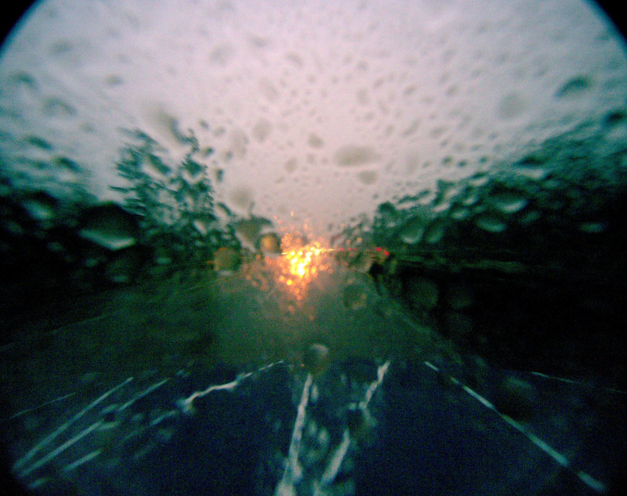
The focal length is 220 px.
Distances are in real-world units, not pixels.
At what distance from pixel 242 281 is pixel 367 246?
23.7 m

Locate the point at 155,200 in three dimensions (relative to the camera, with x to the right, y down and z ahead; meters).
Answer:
(-33.46, -10.46, 46.37)

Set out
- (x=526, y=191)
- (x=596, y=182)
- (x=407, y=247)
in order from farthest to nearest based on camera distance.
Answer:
1. (x=407, y=247)
2. (x=526, y=191)
3. (x=596, y=182)

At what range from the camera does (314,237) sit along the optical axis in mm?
4264

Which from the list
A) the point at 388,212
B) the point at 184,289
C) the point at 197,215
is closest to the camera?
the point at 184,289

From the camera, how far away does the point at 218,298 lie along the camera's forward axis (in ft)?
25.3

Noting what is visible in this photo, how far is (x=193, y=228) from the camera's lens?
56304mm

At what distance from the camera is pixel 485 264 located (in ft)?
16.4

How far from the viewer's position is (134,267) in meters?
27.9

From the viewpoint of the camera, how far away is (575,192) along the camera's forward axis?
28847mm

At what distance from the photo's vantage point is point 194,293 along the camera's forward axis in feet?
29.0

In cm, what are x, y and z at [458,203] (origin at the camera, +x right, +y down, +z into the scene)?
(2677, -876, 4108)

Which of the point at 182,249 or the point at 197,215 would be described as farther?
the point at 197,215

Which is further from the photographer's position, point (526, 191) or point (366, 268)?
point (526, 191)

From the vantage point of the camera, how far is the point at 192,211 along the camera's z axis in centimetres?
5848

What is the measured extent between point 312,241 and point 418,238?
72.0m

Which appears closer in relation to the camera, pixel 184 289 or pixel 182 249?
pixel 184 289

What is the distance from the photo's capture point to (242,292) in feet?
28.6

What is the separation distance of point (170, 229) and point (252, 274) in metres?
35.2

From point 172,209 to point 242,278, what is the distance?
1780 inches

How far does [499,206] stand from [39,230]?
54.3 meters

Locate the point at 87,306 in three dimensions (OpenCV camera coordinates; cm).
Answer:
(-777, 191, 753)

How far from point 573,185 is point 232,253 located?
57.3 m
